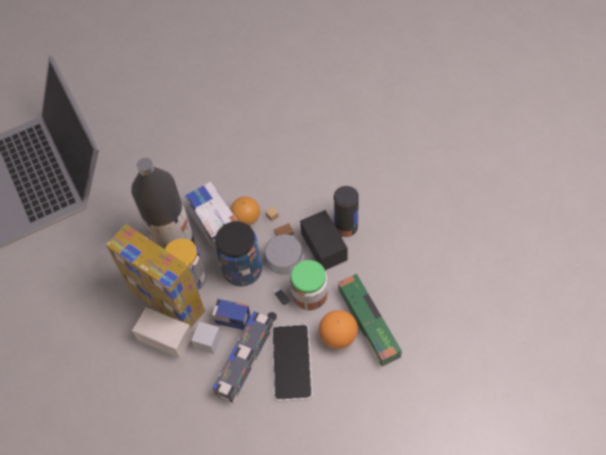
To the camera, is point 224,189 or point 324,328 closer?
point 324,328

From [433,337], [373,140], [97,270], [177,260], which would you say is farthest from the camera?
[373,140]

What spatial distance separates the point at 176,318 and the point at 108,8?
980mm

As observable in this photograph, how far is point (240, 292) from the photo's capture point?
1679 mm

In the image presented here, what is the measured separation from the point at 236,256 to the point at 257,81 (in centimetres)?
58.6

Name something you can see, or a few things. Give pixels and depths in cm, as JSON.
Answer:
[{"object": "box", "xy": [231, 314], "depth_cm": 160.0}]

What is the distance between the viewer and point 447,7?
2076 millimetres

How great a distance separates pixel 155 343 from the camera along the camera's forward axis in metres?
1.592

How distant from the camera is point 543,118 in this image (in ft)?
6.151

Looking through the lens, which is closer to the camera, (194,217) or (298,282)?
(298,282)

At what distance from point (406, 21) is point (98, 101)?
0.819 meters

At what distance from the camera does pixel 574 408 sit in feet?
4.985

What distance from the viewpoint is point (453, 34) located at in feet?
6.645

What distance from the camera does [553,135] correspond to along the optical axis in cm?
185.0

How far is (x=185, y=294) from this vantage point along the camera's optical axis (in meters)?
1.533

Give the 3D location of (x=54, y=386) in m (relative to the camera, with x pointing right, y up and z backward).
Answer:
(-0.504, -0.321, -1.592)

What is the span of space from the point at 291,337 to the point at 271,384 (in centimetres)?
10.4

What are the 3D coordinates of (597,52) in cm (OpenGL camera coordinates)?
(74.0, 43.8, -197.2)
